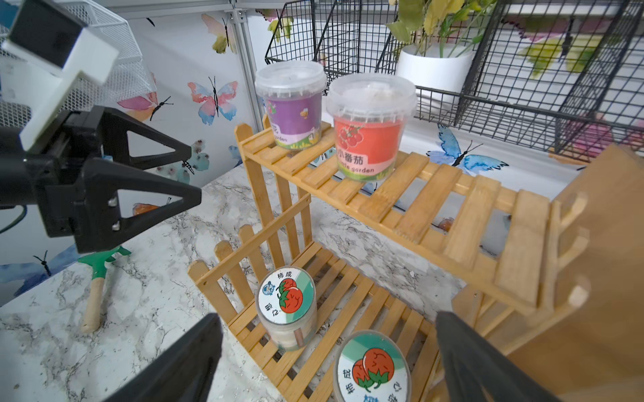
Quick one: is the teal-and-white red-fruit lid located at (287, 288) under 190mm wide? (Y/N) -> Y
